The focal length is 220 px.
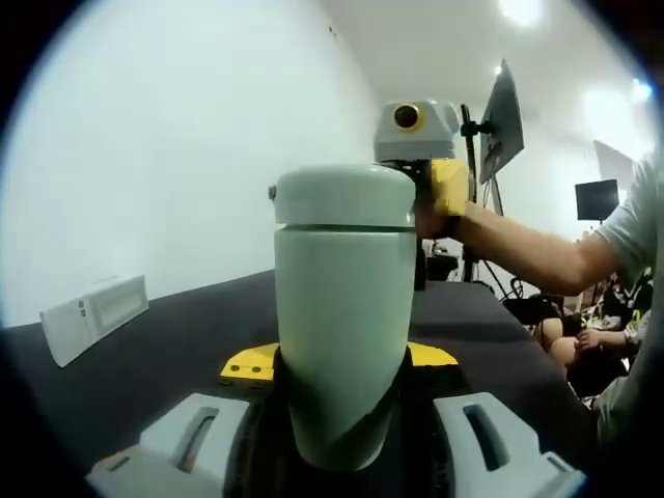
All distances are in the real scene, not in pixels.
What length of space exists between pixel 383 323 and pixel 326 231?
0.125 feet

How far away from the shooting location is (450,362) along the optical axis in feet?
0.259

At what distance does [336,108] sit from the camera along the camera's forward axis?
114.2 centimetres

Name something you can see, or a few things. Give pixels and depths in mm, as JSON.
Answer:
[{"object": "cup", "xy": [342, 332], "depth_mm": 71}]

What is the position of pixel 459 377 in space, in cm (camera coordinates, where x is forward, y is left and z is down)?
(6.7, -4.9, 5.1)

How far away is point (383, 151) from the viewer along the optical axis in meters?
0.184

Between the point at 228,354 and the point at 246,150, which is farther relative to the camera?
the point at 246,150

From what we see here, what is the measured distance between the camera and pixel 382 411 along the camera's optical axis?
0.267 ft

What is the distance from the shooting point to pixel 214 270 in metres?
0.508

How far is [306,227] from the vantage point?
0.071 meters

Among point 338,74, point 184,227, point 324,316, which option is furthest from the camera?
point 338,74

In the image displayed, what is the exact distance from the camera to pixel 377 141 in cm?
18.5

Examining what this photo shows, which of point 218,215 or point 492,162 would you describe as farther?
point 492,162

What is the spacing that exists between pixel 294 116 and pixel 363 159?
0.966 metres

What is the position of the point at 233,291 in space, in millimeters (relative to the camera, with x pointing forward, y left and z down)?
(457, 235, 94)

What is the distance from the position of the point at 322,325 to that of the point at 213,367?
18.8cm

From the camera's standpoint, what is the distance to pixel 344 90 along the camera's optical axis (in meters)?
1.243
